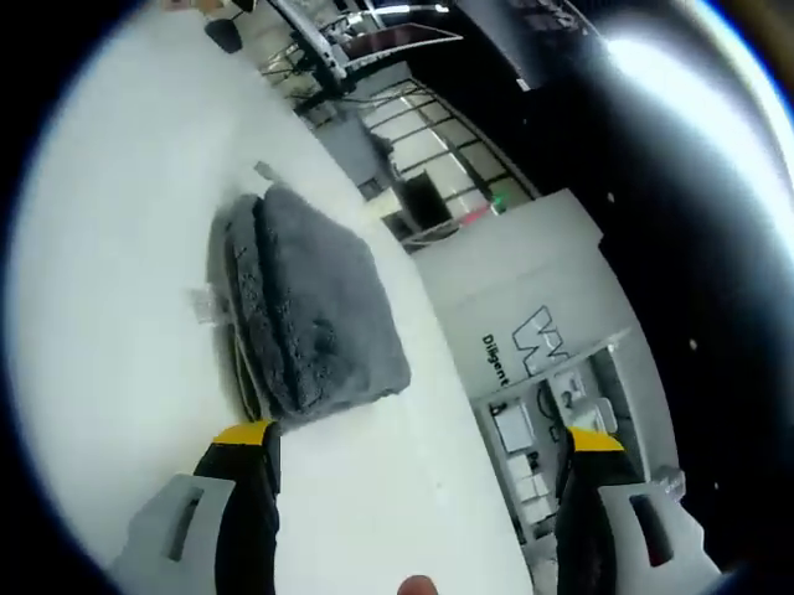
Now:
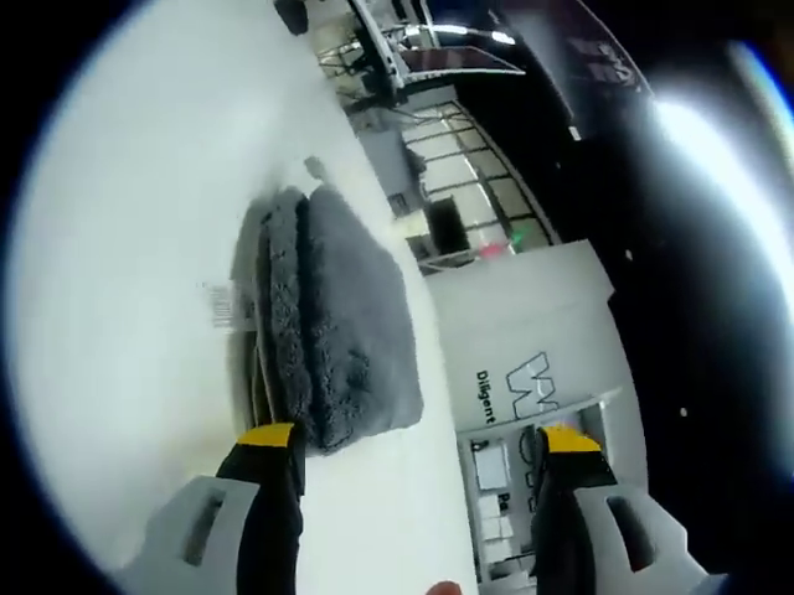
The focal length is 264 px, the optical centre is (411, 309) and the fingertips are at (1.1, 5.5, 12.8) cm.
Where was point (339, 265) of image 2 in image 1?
[294, 249]
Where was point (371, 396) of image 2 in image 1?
[339, 357]
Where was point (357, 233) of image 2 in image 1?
[311, 219]
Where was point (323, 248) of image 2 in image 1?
[277, 237]
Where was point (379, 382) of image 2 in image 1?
[347, 345]
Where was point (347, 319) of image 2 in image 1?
[309, 293]
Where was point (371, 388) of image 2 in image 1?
[338, 350]
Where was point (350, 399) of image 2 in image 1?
[318, 361]
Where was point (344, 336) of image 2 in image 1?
[307, 308]
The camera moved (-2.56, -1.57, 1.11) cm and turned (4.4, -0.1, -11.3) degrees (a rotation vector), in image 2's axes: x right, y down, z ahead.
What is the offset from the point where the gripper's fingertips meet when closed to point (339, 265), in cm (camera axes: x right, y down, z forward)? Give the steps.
Match in image 1: (294, 249)
Lens distortion: too large to triangulate
Depth by eye ≈ 15.4 cm
Right of the camera ≈ -4.4 cm
Down from the camera ≈ -2.7 cm
Offset = (right, down, depth) - fingertips = (-4.4, -2.7, 15.4) - (1.1, 5.5, 12.8) = (-5.5, -8.2, 2.6) cm
Between the fingers? no
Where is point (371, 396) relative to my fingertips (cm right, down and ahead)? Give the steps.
Match in image 1: (339, 357)
Lens distortion: small
Corrected for the turn = (339, 357) rotated by (-4.4, 0.1, 11.3) degrees = (328, 363)
Disparity in x = 328 - 371 = -43 px
Pixels from centre = 328 - 411 = -83 px
Depth = (focal length · move right - pixels from centre · move ahead) / disparity = (264 · (-2.56) - (-83) · 1.11) / (-43) = (-675.84 - (-92.13)) / (-43) = -583.71 / (-43) = 13.6 cm
Right of the camera ≈ -2.2 cm
Down from the camera ≈ 4.7 cm
Offset = (right, down, depth) - fingertips = (-2.2, 4.7, 13.6) - (1.1, 5.5, 12.8) = (-3.3, -0.8, 0.8) cm
Between the fingers? maybe
